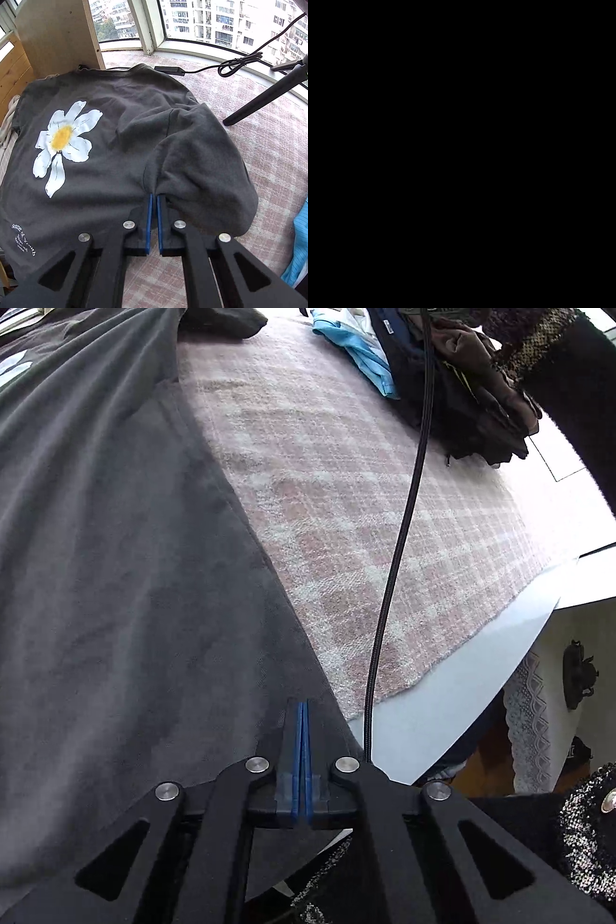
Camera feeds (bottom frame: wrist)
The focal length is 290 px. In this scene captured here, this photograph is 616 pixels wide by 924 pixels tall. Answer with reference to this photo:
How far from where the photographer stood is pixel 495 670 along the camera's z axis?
0.216 m

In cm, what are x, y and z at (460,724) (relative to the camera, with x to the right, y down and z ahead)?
(11.2, 7.8, 18.0)

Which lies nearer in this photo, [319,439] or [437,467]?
[319,439]

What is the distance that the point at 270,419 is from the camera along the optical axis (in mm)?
165

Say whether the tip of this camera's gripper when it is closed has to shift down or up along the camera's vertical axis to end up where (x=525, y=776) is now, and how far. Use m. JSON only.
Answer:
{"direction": "down", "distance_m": 0.480}

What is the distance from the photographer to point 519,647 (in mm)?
249

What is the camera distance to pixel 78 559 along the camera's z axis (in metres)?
0.090

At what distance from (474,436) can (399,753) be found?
13.33 inches

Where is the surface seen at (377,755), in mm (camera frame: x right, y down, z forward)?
(38, 76, 144)

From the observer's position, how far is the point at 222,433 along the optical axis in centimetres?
14.5

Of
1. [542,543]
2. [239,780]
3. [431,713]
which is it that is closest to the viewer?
[239,780]

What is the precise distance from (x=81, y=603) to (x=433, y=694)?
0.198 metres

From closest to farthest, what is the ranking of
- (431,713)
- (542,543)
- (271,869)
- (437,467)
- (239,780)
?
(239,780) → (271,869) → (431,713) → (437,467) → (542,543)

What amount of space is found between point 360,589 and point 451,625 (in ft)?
0.281

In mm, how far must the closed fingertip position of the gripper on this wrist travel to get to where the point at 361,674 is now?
38

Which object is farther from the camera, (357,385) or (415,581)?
(357,385)

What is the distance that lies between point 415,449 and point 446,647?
192mm

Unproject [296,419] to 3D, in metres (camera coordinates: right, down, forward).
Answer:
(-0.008, -0.143, 0.176)

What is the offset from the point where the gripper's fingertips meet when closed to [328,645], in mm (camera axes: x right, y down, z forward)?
(12, -26, 16)

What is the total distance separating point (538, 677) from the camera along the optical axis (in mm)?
595

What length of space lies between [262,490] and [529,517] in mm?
501

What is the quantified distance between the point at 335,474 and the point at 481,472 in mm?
281

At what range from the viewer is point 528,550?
0.333 m

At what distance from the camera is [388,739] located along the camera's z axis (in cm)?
14.9

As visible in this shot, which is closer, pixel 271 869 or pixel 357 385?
pixel 271 869

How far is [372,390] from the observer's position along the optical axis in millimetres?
243

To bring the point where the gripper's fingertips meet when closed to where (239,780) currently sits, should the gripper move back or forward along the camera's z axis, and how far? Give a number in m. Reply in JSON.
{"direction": "back", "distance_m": 0.064}
